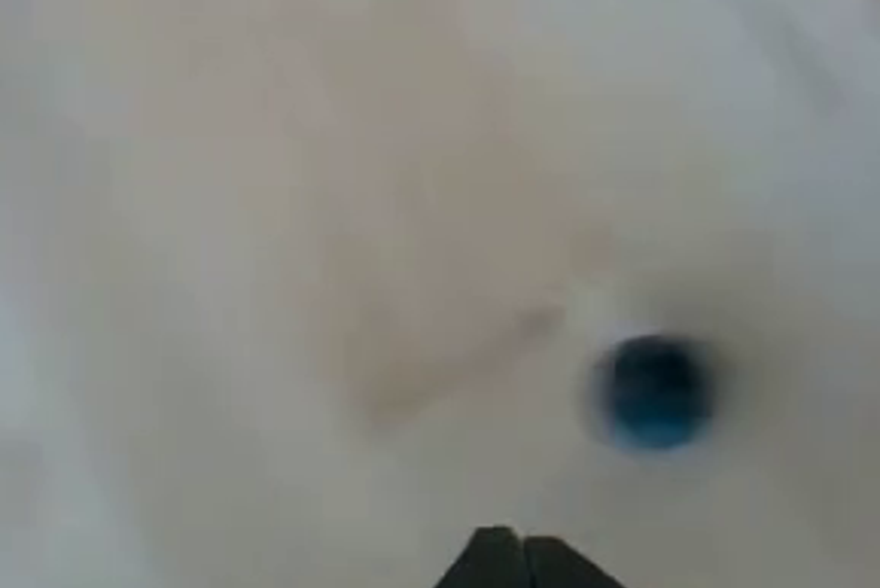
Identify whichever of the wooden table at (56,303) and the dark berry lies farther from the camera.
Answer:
The wooden table sits farther back.
